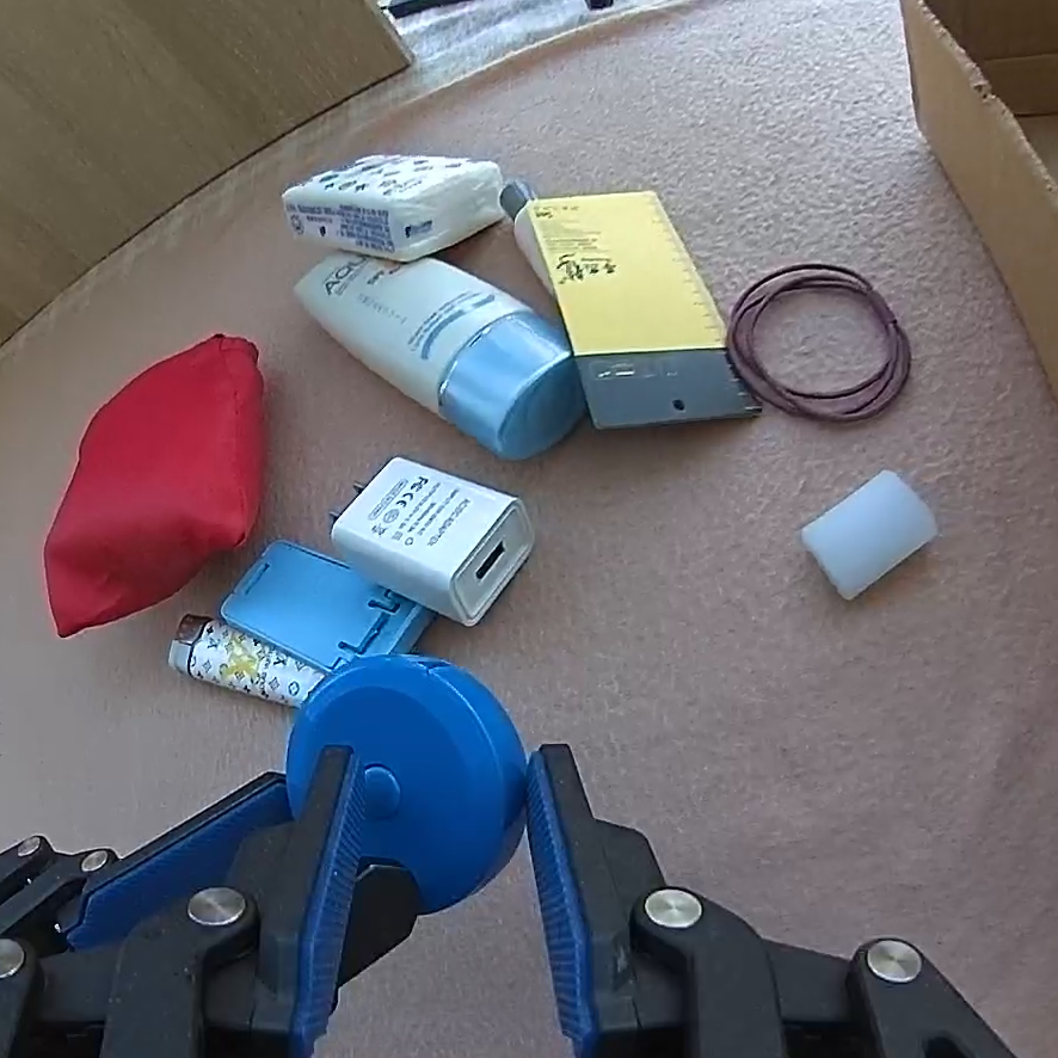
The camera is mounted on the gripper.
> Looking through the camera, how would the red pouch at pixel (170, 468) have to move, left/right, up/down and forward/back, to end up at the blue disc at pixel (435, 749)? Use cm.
9.2 cm to the right, 6.6 cm down, 11.6 cm back
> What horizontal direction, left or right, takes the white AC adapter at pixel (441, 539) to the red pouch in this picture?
left
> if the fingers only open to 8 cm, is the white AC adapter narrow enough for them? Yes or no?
yes
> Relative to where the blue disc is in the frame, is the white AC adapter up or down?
up
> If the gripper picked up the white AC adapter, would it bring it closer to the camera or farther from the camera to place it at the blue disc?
closer
